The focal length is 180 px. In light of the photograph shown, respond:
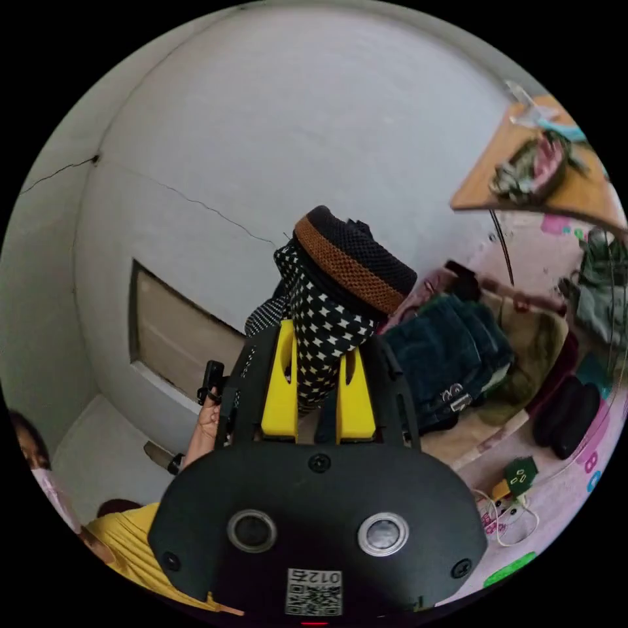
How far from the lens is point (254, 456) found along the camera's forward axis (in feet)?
0.147

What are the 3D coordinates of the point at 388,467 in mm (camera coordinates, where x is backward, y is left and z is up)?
(-42, -21, -43)

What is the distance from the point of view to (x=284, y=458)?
4.5cm

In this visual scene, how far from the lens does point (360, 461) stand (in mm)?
44

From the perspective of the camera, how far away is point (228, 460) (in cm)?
4.3

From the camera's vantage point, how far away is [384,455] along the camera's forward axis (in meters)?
0.045

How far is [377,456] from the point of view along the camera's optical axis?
0.148 ft

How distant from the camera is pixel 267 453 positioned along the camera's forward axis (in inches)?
1.81

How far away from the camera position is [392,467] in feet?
0.138

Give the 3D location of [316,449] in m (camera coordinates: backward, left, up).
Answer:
(-0.048, 0.000, -0.038)

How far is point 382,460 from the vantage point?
44mm
